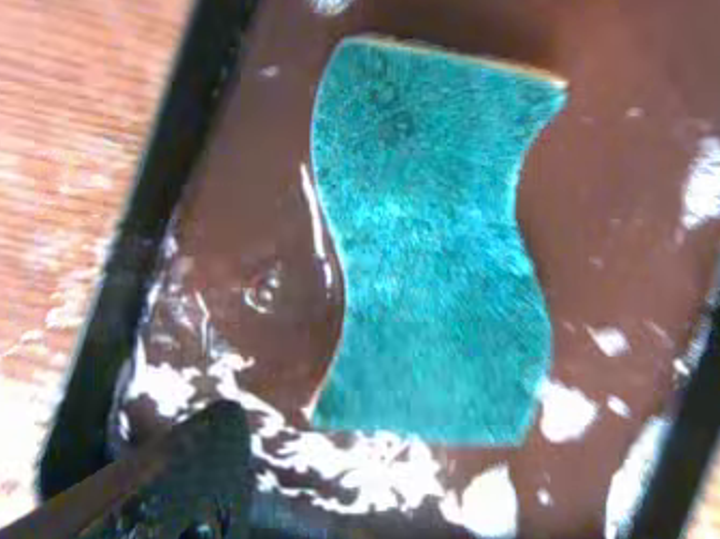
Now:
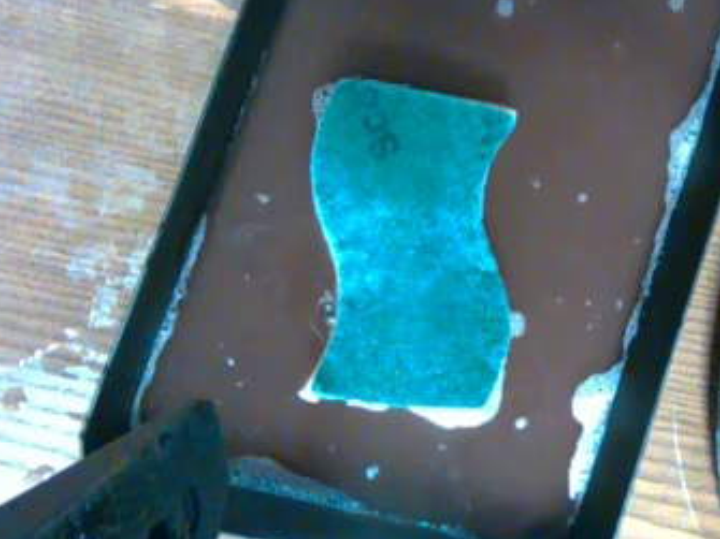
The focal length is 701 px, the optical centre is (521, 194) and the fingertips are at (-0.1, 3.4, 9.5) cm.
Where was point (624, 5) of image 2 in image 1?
out of view
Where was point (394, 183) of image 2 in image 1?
[410, 174]
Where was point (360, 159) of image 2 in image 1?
[368, 143]
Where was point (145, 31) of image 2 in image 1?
out of view
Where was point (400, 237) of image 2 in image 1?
[417, 240]
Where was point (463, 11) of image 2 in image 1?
out of view
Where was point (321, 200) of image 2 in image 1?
[323, 189]
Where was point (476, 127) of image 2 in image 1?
[511, 105]
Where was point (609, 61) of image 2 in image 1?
[683, 18]
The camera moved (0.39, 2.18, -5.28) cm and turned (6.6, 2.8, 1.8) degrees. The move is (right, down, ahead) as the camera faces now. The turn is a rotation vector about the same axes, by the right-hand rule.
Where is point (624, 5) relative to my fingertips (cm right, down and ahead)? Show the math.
Same point in image 1: out of view, so can't triangulate
Depth ≈ 29.4 cm
Right of the camera = (x - centre x) * depth / focal length = (624 - 521) * 29.4 / 701 = 4.3 cm
Down from the camera = (y - centre y) * depth / focal length = (5 - 194) * 29.4 / 701 = -7.9 cm
From the fingertips = (right, down, depth) - fingertips = (4.3, -7.9, 29.4) - (-0.1, 3.4, 9.5) = (4.4, -11.3, 19.9) cm
If I closed now, would that point be between the fingertips? no
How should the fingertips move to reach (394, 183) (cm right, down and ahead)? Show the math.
Same point in image 1: (410, 174)
Lens distortion: small
With the camera's turn undone = (410, 174) rotated by (-6.6, -2.8, -1.8) degrees = (375, 259)
Disparity in y = 259 - 183 = 76 px
Pixels from centre = 259 - 194 = 65 px
Depth = (focal length * move down - pixels from centre * move ahead) / disparity = (701 * 2.18 - 65 * (-5.28)) / 76 = (1528.18 - (-343.2)) / 76 = 1871.38 / 76 = 24.6 cm
Right of the camera = (x - centre x) * depth / focal length = (394 - 521) * 24.6 / 701 = -4.5 cm
Down from the camera = (y - centre y) * depth / focal length = (183 - 194) * 24.6 / 701 = -0.4 cm
From the fingertips = (right, down, depth) - fingertips = (-4.5, -0.4, 24.6) - (-0.1, 3.4, 9.5) = (-4.4, -3.8, 15.1) cm
If I closed now, would that point be between the fingertips? no
